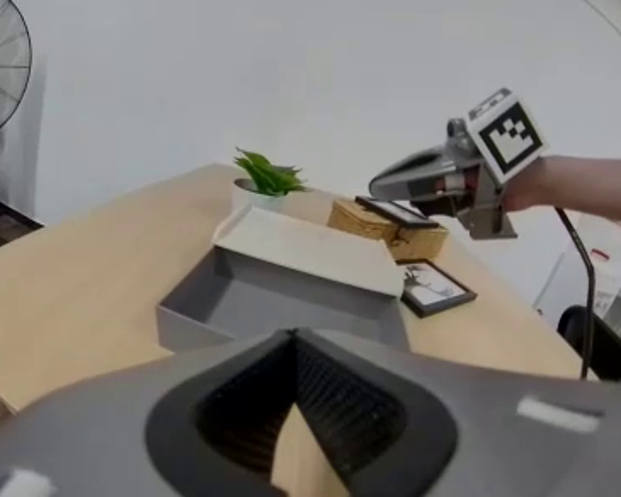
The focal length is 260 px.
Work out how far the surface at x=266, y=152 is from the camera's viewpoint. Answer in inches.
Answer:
38.1
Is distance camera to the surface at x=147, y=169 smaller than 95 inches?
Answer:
yes
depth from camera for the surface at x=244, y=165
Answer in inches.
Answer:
16.0
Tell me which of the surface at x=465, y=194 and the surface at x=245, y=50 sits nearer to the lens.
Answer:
surface at x=465, y=194
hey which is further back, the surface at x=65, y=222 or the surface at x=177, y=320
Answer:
surface at x=65, y=222
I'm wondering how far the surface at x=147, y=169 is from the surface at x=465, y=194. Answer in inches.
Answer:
48.3
